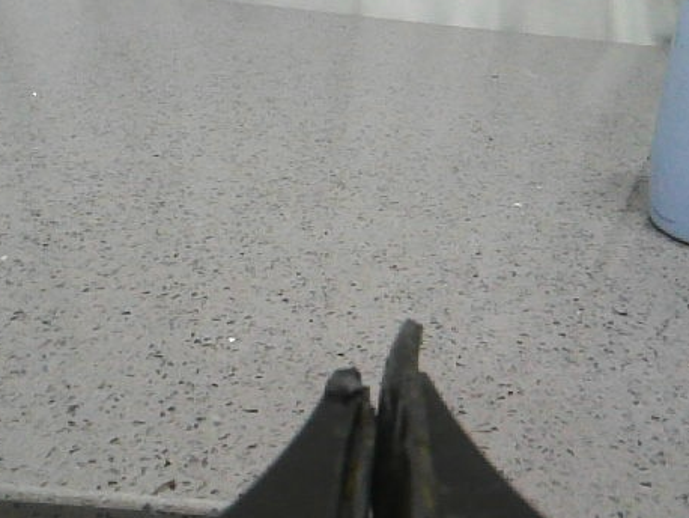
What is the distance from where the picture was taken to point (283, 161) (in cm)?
39.1

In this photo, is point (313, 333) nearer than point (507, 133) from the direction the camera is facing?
Yes

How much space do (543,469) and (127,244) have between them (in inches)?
7.26

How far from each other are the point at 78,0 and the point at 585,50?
47.8cm

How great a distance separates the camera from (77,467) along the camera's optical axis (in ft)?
0.644

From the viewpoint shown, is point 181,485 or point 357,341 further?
point 357,341

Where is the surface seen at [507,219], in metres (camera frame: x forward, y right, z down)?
(0.350, 0.078, -0.019)

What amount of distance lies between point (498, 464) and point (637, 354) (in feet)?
0.271

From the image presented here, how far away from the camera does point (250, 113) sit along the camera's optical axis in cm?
45.9

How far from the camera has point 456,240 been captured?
0.327 metres

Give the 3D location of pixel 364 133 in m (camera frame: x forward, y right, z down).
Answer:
(0.442, 0.012, -0.075)

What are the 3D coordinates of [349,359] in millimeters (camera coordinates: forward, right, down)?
(244, 2, 33)

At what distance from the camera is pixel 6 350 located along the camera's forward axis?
0.238m

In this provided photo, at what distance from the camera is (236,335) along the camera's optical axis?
252mm

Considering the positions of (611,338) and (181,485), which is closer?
(181,485)

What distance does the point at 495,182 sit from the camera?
0.388 m

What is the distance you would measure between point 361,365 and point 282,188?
0.143 meters

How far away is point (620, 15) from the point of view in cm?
73.5

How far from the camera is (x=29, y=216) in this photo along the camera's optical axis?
318 mm

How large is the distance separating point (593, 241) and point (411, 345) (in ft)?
0.734

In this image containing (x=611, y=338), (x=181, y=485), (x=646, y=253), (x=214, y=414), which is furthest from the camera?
(x=646, y=253)

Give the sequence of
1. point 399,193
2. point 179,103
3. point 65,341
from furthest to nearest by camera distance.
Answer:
point 179,103, point 399,193, point 65,341

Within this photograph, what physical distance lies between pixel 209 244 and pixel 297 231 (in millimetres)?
39
